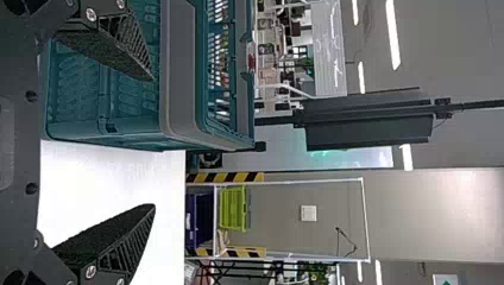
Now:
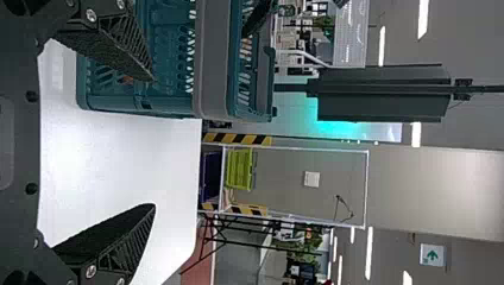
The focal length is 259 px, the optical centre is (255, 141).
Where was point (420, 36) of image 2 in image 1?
[395, 67]
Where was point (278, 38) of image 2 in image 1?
[260, 74]
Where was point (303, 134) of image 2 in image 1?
[295, 168]
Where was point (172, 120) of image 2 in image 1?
[151, 153]
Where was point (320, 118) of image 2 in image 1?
[309, 148]
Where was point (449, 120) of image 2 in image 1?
[437, 142]
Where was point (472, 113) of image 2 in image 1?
[457, 133]
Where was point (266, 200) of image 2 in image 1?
[264, 240]
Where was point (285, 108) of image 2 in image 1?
[275, 142]
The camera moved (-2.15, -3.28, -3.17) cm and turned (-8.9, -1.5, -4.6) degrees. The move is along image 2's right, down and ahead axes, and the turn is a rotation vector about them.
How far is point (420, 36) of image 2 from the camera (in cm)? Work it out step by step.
In image 1: (395, 67)
Lens distortion: small
Corrected for the turn = (395, 67) rotated by (8.9, 1.5, 4.6) degrees = (420, 33)
Parallax in y = 33 − 36 = -3 px, too small to triangulate
Depth ≈ 389.4 cm
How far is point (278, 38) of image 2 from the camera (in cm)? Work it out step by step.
In image 1: (260, 74)
Lens distortion: small
Corrected for the turn = (260, 74) rotated by (8.9, 1.5, 4.6) degrees = (275, 30)
Parallax in y = 30 − 38 = -8 px, too small to triangulate
Depth ≈ 149.1 cm
